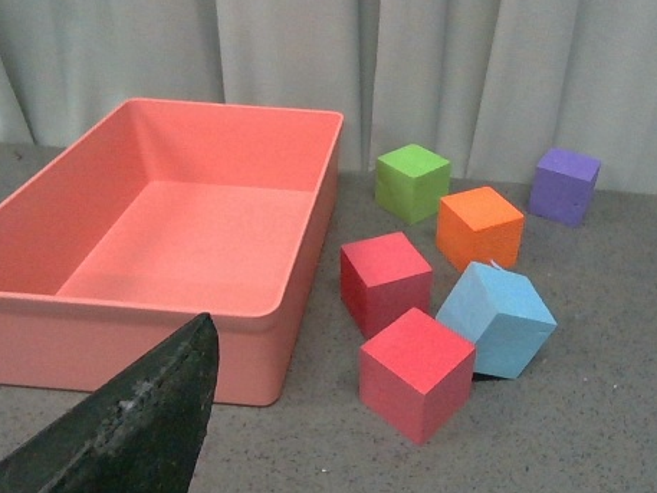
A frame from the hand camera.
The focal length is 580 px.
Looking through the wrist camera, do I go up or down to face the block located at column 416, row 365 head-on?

down

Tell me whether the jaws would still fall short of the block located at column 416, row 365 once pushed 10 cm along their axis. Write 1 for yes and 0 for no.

1

